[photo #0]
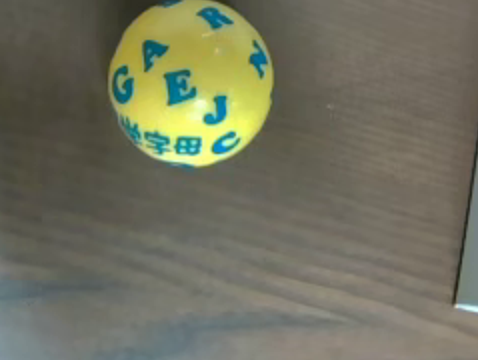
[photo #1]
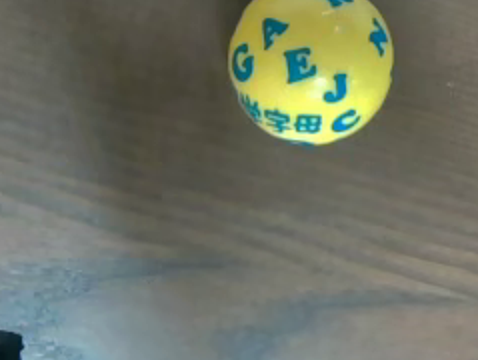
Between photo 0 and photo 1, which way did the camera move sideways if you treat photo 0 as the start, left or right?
Left
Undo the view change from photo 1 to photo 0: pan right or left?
Left
